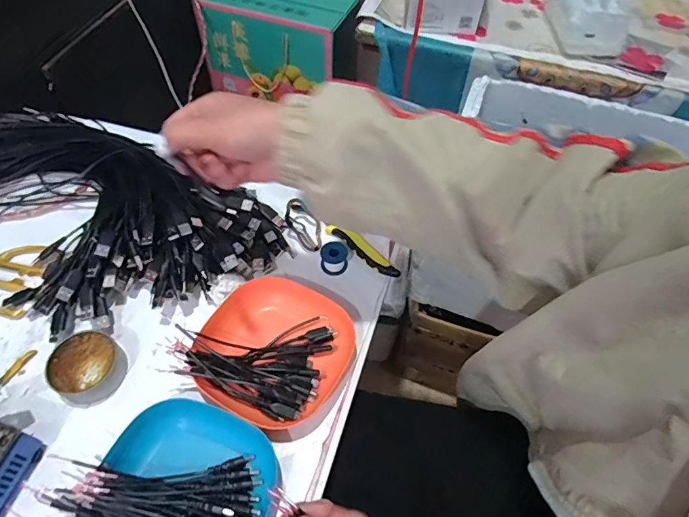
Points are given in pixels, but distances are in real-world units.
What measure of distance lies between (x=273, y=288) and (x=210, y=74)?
0.813 meters

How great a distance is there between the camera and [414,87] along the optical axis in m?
0.784

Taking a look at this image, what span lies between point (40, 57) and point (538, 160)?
69.3 centimetres

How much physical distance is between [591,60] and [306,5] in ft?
1.838

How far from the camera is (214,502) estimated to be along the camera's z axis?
363mm

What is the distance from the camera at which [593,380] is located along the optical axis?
0.863ft

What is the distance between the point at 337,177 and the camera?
338 millimetres

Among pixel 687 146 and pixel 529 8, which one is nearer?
pixel 687 146

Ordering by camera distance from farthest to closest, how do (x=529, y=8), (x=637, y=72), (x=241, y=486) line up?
1. (x=529, y=8)
2. (x=637, y=72)
3. (x=241, y=486)

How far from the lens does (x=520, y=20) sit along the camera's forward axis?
0.794 m

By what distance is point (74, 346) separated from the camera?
0.437m

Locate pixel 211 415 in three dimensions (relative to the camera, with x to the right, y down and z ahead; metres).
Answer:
(-0.120, 0.141, 0.404)

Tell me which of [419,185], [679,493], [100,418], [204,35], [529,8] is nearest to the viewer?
[679,493]

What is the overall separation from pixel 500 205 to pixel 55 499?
15.85 inches

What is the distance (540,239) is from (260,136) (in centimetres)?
21.9

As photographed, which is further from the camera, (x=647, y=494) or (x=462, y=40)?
(x=462, y=40)

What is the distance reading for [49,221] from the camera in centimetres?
54.7

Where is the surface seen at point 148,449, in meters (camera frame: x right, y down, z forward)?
(-0.167, 0.162, 0.381)

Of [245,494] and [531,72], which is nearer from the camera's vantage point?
[245,494]

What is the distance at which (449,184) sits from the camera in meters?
0.339

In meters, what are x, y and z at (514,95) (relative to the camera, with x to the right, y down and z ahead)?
(0.276, -0.266, 0.747)

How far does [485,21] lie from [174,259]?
653mm

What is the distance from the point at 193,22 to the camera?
0.944 metres
